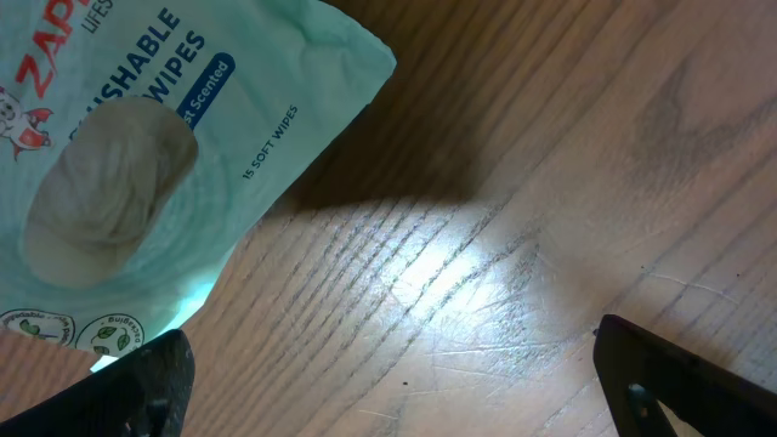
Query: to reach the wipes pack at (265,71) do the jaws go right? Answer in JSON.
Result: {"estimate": false}
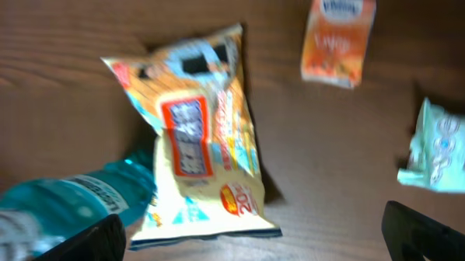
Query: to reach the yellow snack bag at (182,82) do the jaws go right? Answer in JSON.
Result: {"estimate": false}
